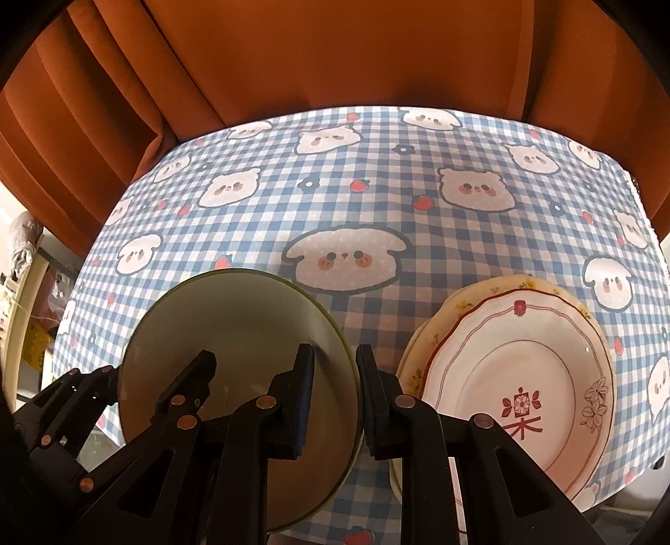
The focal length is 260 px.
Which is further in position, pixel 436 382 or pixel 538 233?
pixel 538 233

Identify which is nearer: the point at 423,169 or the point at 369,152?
the point at 423,169

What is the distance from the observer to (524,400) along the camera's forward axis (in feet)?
0.451

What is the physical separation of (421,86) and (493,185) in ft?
0.753

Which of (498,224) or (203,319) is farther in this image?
(498,224)

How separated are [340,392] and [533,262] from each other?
24.5cm

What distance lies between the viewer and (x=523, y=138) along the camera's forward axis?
30.2 centimetres

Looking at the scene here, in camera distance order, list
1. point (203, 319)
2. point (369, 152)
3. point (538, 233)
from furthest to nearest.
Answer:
point (369, 152)
point (538, 233)
point (203, 319)

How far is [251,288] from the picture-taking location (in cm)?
12.5

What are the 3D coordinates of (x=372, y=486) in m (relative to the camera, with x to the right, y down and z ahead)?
(0.030, 0.153, 0.153)

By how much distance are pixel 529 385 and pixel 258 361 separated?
0.191 metres

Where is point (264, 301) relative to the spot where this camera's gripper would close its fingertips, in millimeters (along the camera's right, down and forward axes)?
(-35, -30, -4)

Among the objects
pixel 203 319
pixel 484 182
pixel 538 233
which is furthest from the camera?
pixel 484 182

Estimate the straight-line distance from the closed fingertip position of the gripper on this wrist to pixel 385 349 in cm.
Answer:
8.5

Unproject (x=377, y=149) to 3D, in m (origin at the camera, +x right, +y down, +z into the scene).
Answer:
(0.062, -0.195, 0.324)

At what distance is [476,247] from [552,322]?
113 mm

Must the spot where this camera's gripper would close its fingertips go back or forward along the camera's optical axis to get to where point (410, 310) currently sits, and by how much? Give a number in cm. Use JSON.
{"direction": "forward", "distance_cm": 8.5}

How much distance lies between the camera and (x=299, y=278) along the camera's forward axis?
24.7 cm

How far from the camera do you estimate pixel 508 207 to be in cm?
24.6

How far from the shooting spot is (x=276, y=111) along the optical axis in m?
0.417

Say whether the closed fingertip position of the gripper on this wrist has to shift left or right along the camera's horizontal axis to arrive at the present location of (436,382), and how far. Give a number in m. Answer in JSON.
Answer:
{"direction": "right", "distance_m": 0.060}

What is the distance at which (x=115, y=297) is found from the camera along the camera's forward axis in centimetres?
28.8

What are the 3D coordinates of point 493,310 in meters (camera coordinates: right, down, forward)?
(0.108, 0.016, 0.150)

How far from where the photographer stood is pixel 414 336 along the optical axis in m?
0.167

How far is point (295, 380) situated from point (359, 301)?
0.142 metres

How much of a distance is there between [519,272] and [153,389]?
1.022 ft

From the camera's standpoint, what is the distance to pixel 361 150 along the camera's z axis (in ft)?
1.070
